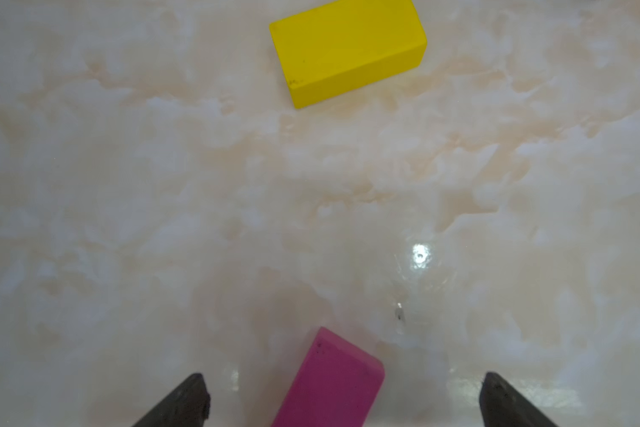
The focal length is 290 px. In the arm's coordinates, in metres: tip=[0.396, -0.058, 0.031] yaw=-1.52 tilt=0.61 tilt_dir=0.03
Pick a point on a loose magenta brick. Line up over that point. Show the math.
Loose magenta brick: at (321, 415)
Going straight down, the gripper lands at: (345, 382)
Gap right in the picture ≈ -0.009 m
Gap up in the picture ≈ -0.011 m
Picture right, in the arm's axes = (cos(yaw), sin(yaw)) = (cos(-1.52), sin(-1.52)) = (0.051, -0.999)
Picture up, in the arm's axes = (-sin(yaw), cos(yaw)) = (0.999, 0.051)
Move = gap right × picture right + gap up × picture up = -0.009 × (0.051, -0.999) + (-0.011) × (0.999, 0.051) = (-0.011, 0.008) m
Goal = tip + move = (0.396, -0.058) + (-0.011, 0.008) = (0.385, -0.050) m
Distance to move = √((-0.011)² + 0.008²) = 0.014 m
Already lined up (within 0.02 m)? 0.014 < 0.02, so yes
